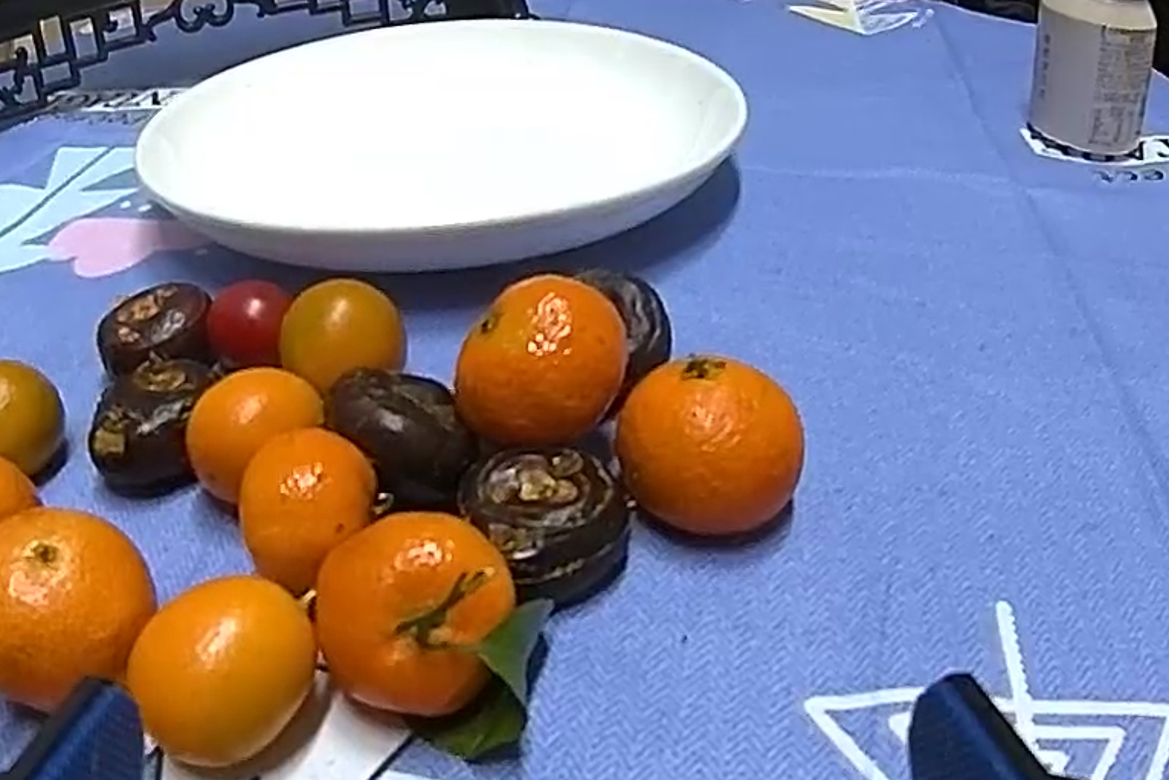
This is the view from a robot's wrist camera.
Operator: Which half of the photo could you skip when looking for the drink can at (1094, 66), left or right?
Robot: Left
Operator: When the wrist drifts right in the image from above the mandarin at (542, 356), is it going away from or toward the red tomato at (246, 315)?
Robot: Away from
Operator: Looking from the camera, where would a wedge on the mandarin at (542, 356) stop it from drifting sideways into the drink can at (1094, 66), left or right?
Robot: Right
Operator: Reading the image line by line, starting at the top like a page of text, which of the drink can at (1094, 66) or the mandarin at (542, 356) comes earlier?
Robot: The drink can
